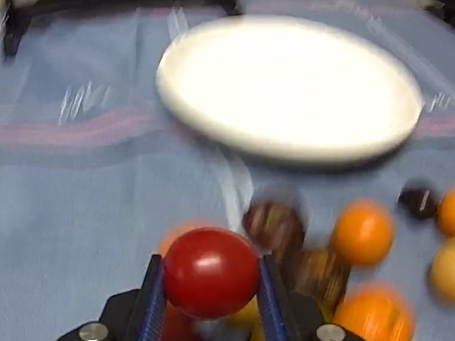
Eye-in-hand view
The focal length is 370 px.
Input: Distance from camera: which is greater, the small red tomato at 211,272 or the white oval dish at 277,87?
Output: The white oval dish
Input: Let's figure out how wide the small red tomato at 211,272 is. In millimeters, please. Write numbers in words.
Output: Twenty-nine millimetres
